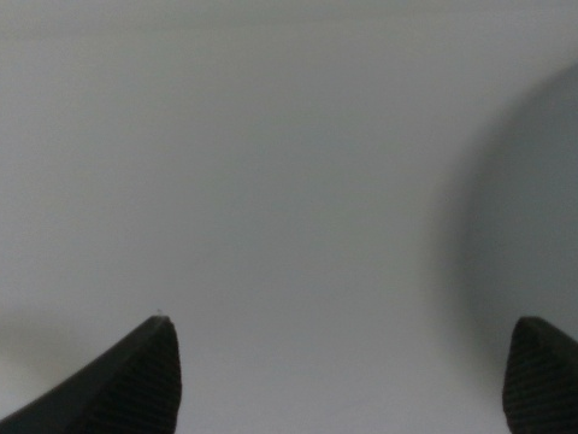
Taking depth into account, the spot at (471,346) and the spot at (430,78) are 5.7 inches apart.
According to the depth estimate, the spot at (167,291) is 12.6 inches from the camera.
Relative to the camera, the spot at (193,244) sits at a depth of 12.5 inches.
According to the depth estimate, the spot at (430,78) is 11.6 inches from the camera.
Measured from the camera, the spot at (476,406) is 10.9 inches away.
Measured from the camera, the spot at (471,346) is 10.9 inches away.
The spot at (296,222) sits 12.0 inches from the camera.
